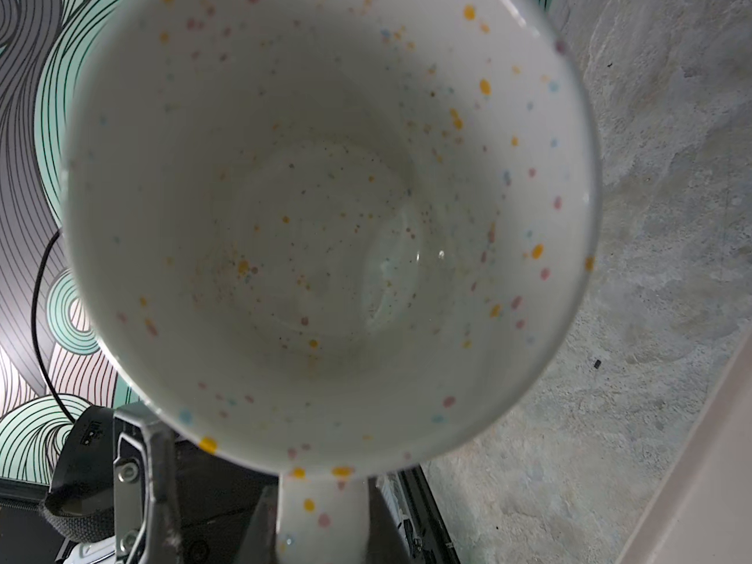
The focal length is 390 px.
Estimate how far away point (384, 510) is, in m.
0.08
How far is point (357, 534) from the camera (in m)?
0.07
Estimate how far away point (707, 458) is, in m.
0.23
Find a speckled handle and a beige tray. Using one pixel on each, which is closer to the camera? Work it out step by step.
Speckled handle: pixel (323, 508), depth ≈ 7.5 cm
Beige tray: pixel (741, 559), depth ≈ 20.2 cm
Compare the depths: 7.5 < 20.2
Closer: speckled handle
